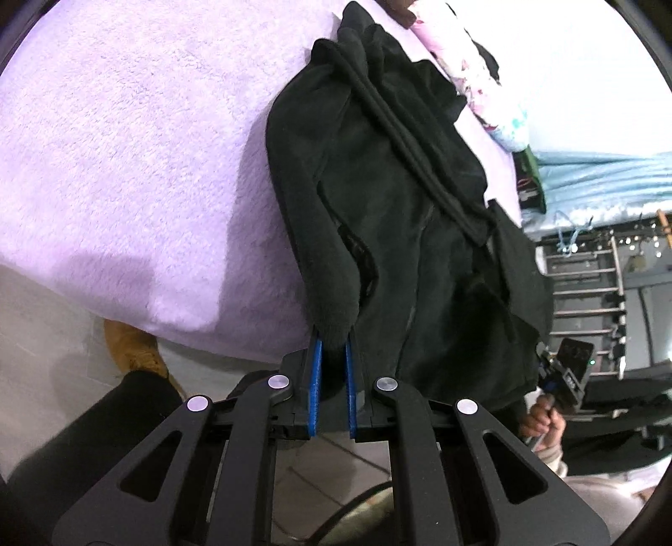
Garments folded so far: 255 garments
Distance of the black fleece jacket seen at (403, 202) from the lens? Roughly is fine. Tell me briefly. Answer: Depth: 32cm.
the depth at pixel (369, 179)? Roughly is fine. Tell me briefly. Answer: Close to 27cm.
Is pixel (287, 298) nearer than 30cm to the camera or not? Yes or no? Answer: yes
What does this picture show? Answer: A black gripper with blue-edged fingers holds part of a dark garment lying on a fuzzy light purple surface, while a person's hand holds another device on the right.
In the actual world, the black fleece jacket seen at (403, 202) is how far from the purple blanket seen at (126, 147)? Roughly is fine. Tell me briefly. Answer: roughly 31cm
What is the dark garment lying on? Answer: A fuzzy light purple surface
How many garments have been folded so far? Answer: 255 garments have been folded so far.
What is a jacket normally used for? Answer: It is worn over other clothes to keep a person warm.
